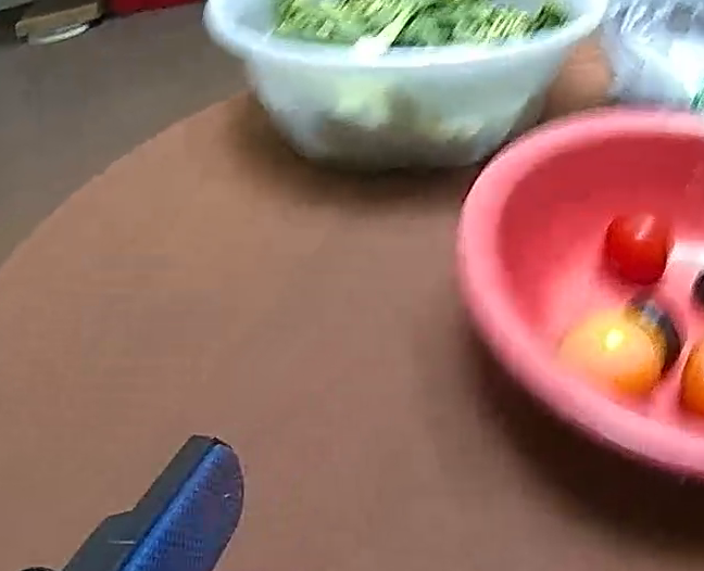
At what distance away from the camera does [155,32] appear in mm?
1829

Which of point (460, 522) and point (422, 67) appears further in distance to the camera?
point (422, 67)

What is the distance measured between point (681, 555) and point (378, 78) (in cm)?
23.7

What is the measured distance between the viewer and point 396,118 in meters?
0.322

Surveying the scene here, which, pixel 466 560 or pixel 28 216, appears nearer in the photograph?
pixel 466 560

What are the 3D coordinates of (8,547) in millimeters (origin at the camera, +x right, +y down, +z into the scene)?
(-137, 98, 221)

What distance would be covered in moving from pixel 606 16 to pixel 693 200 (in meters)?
0.125

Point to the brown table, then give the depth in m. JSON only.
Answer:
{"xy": [274, 342], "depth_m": 0.286}

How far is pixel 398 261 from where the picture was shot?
31.7 cm

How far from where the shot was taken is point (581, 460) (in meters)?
0.227

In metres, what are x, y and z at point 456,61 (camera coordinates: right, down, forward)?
(0.044, -0.099, 0.283)

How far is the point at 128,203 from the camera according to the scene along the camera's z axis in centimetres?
37.2

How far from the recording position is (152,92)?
1544mm

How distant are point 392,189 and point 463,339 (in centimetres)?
11.3

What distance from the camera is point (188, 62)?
1649mm

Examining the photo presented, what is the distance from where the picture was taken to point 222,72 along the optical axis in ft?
5.223

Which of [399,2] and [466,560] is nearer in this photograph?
[466,560]

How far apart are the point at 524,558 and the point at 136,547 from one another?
154mm
